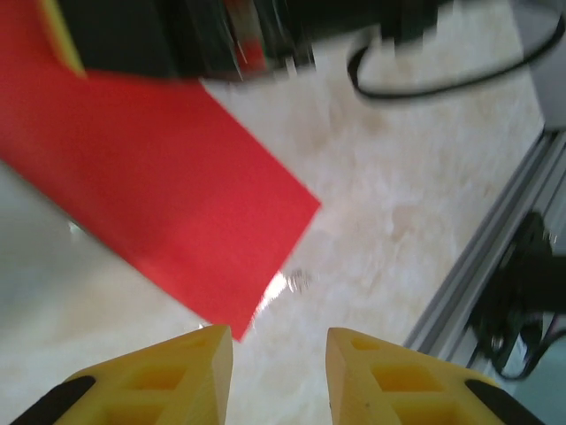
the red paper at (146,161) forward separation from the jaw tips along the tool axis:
0.088 m
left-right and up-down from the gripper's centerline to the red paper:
Left: 0.063 m / up: 0.023 m
